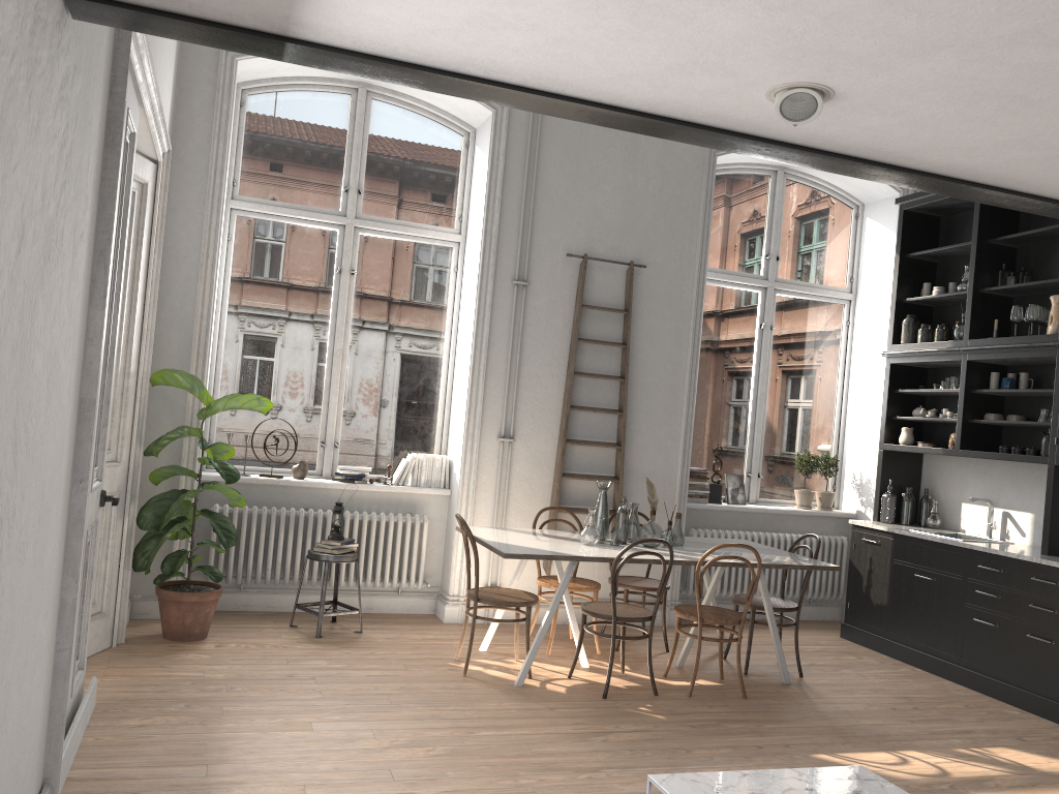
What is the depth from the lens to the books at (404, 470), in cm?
688.8
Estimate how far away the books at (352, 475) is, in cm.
674.7
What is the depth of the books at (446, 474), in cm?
698.7
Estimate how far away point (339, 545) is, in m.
6.168
